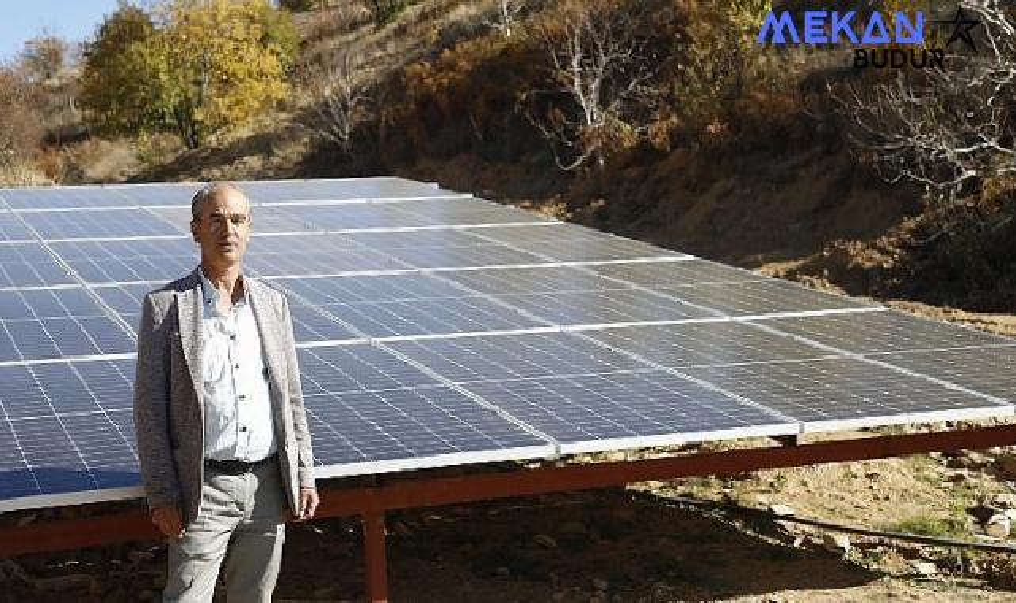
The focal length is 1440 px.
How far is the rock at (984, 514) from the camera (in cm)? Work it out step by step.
Edges: (966, 509), (1002, 512)
Real size ~ 34.0 cm
Size in pixels = sqrt((1002 - 966)**2 + (512 - 509)**2) = 36 px
Depth = focal length * real size / size in pixels = 1440 * 34.0 / 36 = 1360.0 cm
